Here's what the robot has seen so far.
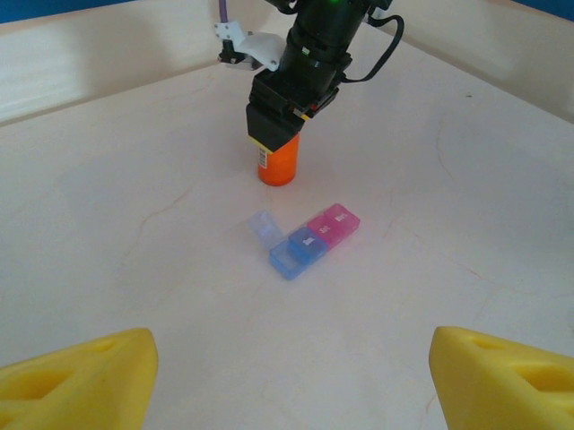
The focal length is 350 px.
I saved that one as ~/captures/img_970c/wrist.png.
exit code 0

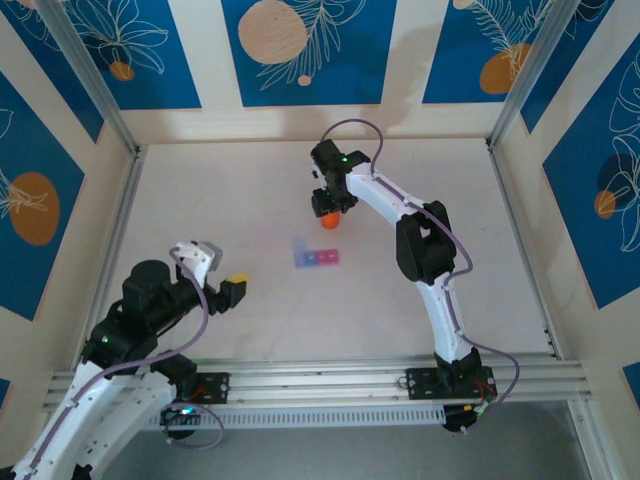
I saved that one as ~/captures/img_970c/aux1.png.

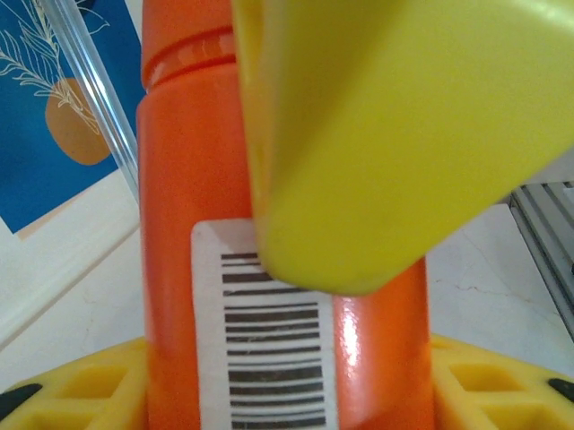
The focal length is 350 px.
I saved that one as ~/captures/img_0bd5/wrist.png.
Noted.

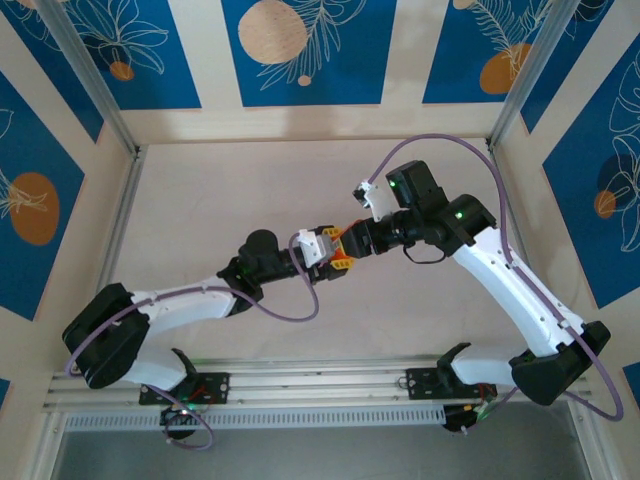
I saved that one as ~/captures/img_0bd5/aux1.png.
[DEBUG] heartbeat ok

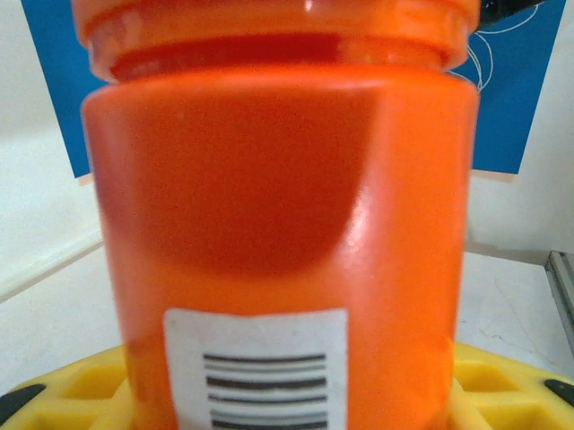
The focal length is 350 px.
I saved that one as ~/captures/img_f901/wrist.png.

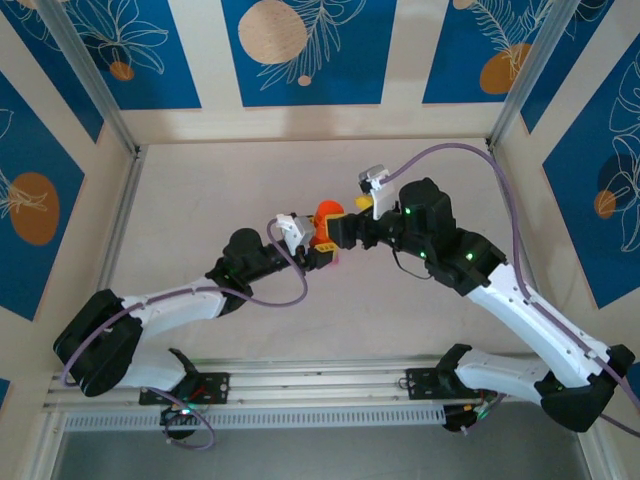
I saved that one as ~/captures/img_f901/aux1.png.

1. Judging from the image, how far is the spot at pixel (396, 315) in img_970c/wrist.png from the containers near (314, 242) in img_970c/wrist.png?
115 millimetres
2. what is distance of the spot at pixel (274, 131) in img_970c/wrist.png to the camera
372 millimetres
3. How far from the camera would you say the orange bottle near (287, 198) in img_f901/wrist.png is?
45 millimetres
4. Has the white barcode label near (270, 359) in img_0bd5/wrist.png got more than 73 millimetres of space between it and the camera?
No
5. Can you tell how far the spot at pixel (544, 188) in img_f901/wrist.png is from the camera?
556 millimetres
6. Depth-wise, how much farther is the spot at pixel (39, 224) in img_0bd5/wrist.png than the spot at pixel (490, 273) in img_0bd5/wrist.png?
164 millimetres
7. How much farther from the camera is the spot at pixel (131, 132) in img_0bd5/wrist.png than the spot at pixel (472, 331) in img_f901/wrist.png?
309 millimetres
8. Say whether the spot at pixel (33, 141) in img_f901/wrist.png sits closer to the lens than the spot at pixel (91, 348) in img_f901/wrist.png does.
No
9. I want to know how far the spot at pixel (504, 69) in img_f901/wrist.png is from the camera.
516 millimetres
